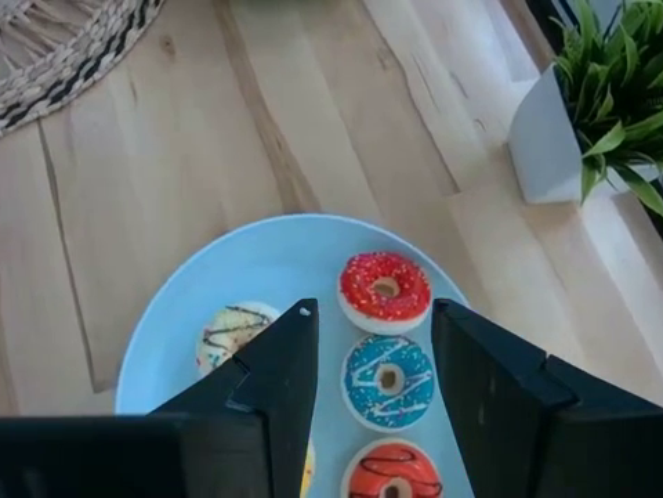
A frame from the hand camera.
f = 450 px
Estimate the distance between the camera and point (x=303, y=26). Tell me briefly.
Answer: Maybe 31.4 centimetres.
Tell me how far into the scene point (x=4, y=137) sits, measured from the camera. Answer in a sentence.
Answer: It's roughly 25.6 centimetres from the lens.
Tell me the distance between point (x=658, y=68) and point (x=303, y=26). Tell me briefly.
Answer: Around 21.8 centimetres.
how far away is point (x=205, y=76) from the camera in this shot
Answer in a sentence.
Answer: The camera is 28.9 centimetres from point (x=205, y=76).
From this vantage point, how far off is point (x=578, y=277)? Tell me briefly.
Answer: Estimated at 28.4 centimetres.
